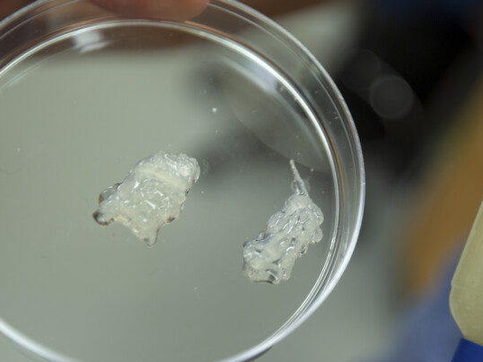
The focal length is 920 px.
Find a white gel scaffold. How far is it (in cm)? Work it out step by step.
Pixel: (283, 236)
Edge pixels: (255, 281), (309, 196)
Size in the image = sqrt((309 - 255)^2 + (281 - 196)^2) = 101 px
Actual size ≈ 2.3 cm
Depth = focal length * actual size / size in the image = 920 * 2.3 / 101 = 21.0 cm
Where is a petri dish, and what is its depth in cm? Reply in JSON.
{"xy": [94, 138], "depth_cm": 21.8}
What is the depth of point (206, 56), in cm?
23.8
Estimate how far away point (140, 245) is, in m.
0.20
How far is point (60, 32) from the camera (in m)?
0.23
